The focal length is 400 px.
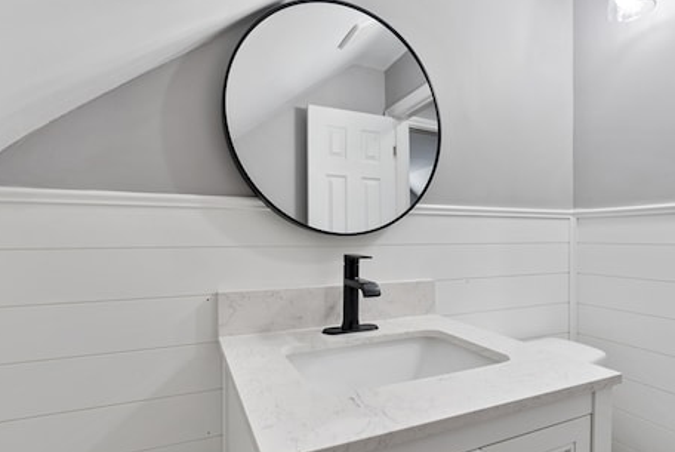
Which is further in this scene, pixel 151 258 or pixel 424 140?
pixel 424 140

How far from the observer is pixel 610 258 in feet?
4.29

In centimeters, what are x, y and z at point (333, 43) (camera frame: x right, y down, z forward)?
(-1, -49, 110)

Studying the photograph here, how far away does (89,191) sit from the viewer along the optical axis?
91 centimetres

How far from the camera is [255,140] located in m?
1.02

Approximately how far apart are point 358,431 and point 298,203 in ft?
2.09

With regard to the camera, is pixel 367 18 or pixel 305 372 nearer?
pixel 305 372

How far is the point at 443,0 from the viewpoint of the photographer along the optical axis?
127 centimetres

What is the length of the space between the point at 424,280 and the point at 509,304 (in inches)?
14.7

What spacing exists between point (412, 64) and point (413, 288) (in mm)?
660

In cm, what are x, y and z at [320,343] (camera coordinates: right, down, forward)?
(-4, 27, 93)

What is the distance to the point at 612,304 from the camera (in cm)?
130

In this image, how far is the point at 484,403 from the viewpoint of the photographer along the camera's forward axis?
58 cm

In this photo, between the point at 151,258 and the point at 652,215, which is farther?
the point at 652,215

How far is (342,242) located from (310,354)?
0.33m

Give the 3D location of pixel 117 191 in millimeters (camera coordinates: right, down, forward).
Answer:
(-481, -73, 928)

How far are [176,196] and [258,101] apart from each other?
30 cm

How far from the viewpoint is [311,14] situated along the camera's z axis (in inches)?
42.8

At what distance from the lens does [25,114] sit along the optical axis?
79 centimetres

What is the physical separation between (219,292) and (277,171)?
1.09 ft

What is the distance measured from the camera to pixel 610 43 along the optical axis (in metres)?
1.33
